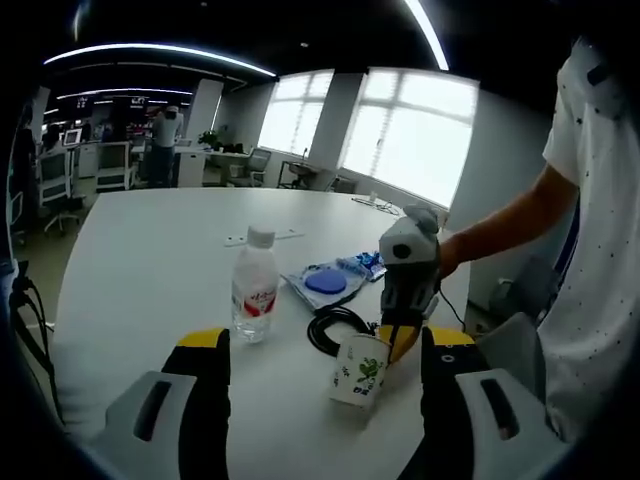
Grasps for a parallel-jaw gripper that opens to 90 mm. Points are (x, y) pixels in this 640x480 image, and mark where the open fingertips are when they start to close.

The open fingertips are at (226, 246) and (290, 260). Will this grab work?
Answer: Yes

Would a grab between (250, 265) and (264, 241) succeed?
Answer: Yes

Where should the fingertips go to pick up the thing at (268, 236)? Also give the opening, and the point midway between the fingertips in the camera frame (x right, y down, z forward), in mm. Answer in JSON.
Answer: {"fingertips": [[234, 252], [281, 258]], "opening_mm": 55, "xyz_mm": [-77, 20, 233]}

